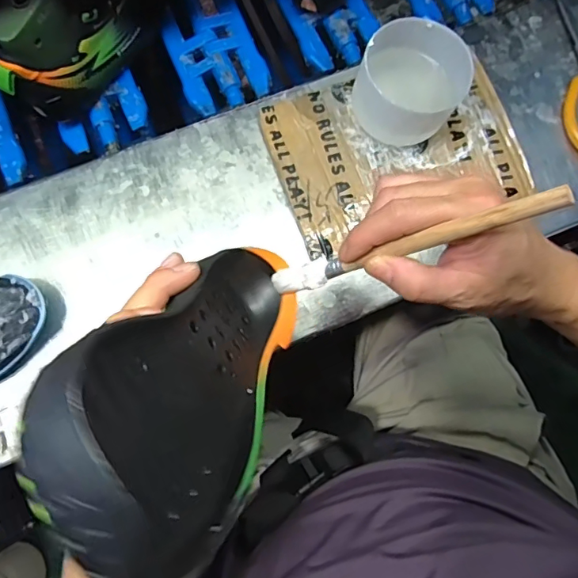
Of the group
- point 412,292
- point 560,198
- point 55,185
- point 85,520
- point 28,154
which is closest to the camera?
point 85,520

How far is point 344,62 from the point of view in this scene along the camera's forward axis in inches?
21.60

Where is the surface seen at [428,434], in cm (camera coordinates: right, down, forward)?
(14.3, 14.9, 52.9)

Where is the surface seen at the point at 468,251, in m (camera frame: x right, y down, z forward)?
(0.098, -0.022, 0.276)

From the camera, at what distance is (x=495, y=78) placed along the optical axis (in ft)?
1.69

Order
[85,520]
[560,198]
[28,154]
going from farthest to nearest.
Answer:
1. [28,154]
2. [560,198]
3. [85,520]

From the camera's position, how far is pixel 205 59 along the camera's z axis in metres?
0.52

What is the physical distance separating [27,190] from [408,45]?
39.1 centimetres

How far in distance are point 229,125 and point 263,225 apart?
11.0 centimetres

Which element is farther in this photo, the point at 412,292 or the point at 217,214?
the point at 217,214

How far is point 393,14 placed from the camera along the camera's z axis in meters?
0.66

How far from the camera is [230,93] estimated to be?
1.711 feet

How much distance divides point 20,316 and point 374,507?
326 millimetres

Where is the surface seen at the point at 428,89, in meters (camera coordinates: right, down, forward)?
(0.133, -0.193, 0.470)

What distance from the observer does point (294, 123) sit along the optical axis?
18.64 inches

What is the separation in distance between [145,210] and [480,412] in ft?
1.25

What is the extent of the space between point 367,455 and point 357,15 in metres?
0.47

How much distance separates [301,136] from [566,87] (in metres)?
0.28

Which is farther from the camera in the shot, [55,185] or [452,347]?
[452,347]

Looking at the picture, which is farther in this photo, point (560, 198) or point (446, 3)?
point (446, 3)

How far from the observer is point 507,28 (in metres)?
0.53

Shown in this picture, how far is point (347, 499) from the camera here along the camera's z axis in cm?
36.5

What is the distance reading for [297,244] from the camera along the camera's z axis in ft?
1.51
